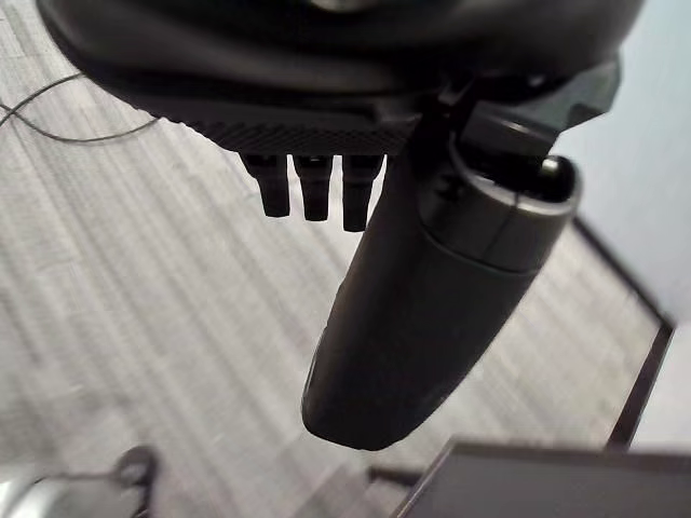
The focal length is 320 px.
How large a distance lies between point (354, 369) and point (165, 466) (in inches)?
26.13

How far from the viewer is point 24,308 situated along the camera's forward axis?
569 millimetres

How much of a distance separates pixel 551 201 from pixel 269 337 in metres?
0.734

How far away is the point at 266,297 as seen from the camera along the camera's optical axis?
30.35 inches

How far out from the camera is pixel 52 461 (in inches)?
20.88

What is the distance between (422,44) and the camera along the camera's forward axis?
0.049 m

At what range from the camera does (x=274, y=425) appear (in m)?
0.681

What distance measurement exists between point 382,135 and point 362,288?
40 mm

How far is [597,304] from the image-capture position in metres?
1.410

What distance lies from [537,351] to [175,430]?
3.636 ft

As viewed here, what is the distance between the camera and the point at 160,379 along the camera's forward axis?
624 millimetres

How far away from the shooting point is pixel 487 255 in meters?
0.070

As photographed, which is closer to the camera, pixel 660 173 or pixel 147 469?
pixel 147 469

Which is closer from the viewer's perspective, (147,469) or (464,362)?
(464,362)

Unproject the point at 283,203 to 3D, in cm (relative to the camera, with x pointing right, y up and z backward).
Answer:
(-2.9, 3.1, -15.1)

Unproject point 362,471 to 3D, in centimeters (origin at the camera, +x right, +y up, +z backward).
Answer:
(3.5, -43.9, -71.7)

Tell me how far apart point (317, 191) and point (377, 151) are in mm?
82

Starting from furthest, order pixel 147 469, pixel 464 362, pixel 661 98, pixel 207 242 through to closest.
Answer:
pixel 661 98 → pixel 207 242 → pixel 147 469 → pixel 464 362

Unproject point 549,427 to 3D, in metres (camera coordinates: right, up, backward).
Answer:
(0.626, -0.487, -1.012)

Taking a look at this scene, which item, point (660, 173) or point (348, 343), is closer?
point (348, 343)

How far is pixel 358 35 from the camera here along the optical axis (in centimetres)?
4.8

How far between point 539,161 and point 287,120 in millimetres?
48

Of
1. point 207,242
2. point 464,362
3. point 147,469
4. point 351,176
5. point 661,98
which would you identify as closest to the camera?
point 464,362
